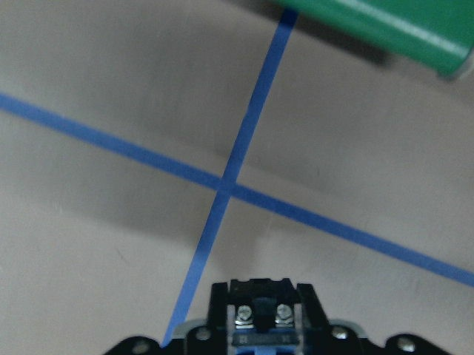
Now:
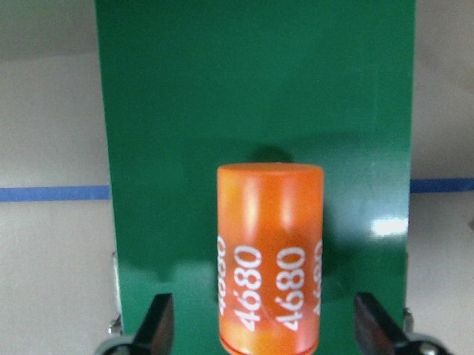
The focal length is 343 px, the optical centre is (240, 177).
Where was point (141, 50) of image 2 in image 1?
out of view
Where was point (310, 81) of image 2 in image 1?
out of view
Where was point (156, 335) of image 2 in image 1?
on the gripper
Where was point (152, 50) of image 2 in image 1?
out of view
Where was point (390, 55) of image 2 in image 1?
out of view
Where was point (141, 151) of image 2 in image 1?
out of view
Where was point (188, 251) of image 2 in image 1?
out of view
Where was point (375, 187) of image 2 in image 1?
out of view
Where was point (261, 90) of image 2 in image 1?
out of view
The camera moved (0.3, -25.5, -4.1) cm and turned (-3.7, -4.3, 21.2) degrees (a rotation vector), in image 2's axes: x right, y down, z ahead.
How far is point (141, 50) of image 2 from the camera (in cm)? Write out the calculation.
Match in image 1: out of view, so can't triangulate
Depth ≈ 15.8 cm
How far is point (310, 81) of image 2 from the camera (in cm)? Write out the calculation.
Match in image 1: out of view, so can't triangulate
Depth ≈ 16.3 cm
